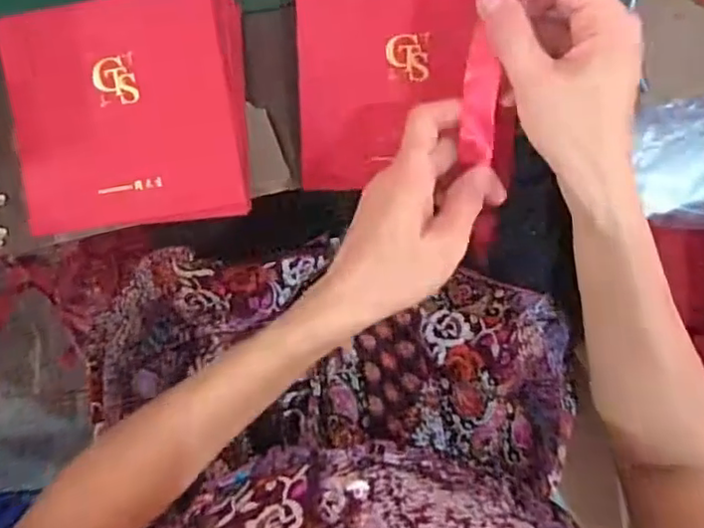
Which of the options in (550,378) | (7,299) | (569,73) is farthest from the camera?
(7,299)

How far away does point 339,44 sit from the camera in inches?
15.12

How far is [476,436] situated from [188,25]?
349 millimetres

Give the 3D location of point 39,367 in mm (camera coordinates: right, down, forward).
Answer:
(-506, 163, 1007)

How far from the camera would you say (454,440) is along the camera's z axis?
1.539ft

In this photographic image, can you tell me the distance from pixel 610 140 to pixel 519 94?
0.168 ft

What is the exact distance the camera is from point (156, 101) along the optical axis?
372 millimetres

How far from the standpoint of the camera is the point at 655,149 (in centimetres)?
73.1

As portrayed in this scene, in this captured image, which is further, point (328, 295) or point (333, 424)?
point (333, 424)

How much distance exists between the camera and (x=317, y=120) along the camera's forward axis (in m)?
0.401

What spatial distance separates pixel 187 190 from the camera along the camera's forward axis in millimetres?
382

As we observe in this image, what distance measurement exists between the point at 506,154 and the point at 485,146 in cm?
4.4

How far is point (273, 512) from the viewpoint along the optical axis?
359mm

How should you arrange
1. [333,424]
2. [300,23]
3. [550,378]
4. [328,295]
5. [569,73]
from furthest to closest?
1. [550,378]
2. [333,424]
3. [300,23]
4. [328,295]
5. [569,73]

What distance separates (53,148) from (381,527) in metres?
0.294

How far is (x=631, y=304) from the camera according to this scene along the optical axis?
362mm

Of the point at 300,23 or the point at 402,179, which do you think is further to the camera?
the point at 300,23

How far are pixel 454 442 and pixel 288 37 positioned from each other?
0.308 m

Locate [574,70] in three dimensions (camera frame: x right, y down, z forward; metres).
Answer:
(0.112, -0.099, 0.309)

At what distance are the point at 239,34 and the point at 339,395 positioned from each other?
0.263 metres

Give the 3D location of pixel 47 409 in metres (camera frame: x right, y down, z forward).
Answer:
(-0.506, 0.236, 1.044)

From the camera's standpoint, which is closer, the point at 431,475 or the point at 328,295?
the point at 328,295

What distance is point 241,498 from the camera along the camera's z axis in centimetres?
38.0
